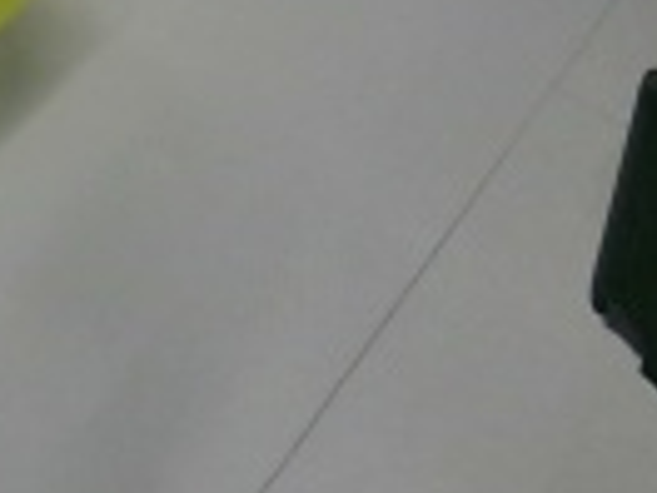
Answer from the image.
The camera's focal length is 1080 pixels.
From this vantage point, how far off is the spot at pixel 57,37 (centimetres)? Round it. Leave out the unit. 24
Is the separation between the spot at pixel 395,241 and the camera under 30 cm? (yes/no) Yes
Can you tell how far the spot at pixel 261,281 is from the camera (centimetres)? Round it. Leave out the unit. 22
